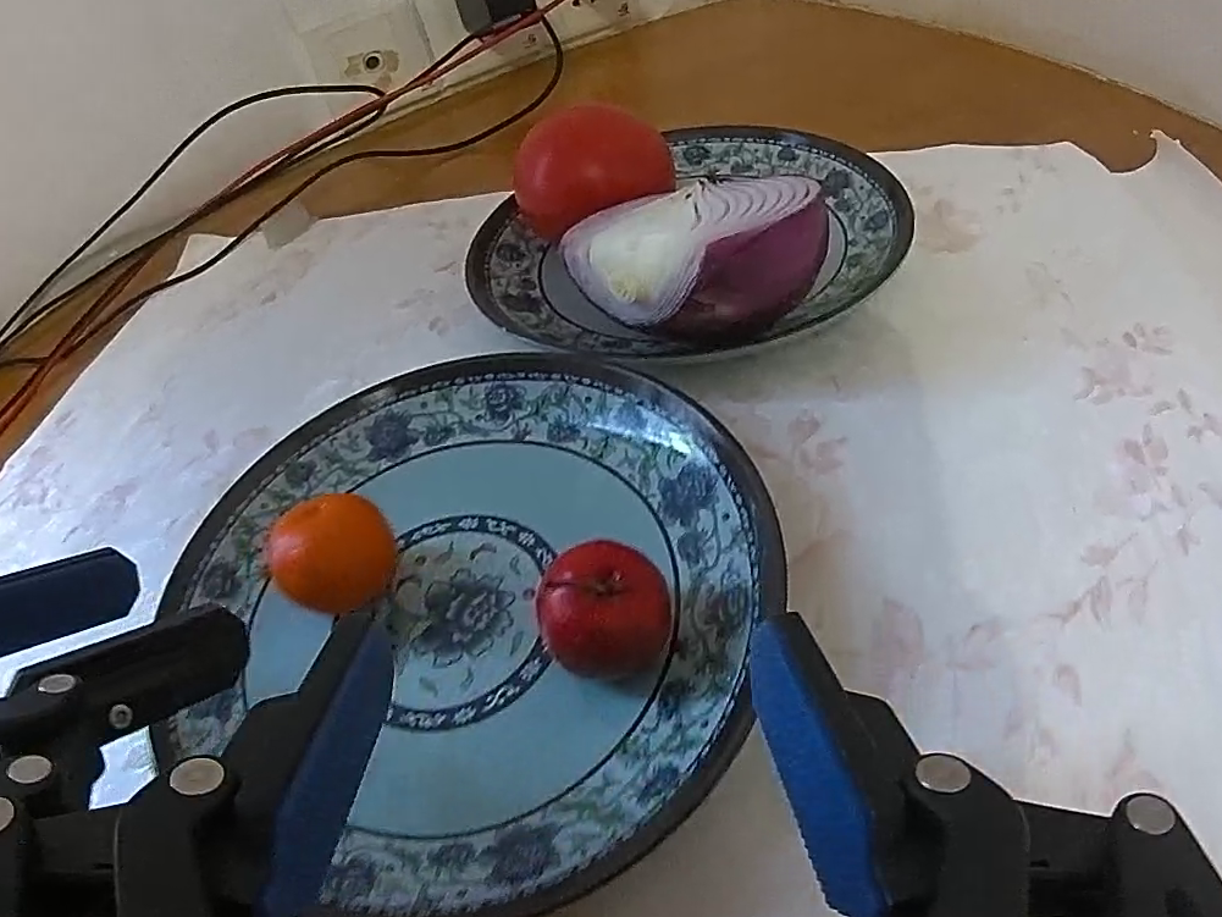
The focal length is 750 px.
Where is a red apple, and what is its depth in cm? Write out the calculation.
Position in the image: (604, 597)
Endpoints: (604, 540), (604, 678)
Size in pixels = 678 - 540 = 138 px
Actual size ≈ 3.0 cm
Distance = focal length * actual size / size in pixels = 750 * 3.0 / 138 = 16.3 cm
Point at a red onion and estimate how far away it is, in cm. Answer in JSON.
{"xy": [706, 261], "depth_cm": 19.6}
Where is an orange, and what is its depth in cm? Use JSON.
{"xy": [332, 548], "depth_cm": 18.5}
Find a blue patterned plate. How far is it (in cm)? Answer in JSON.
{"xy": [515, 785], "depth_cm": 15.4}
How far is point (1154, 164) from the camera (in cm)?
26.6
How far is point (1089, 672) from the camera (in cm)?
13.7
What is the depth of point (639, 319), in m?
0.217
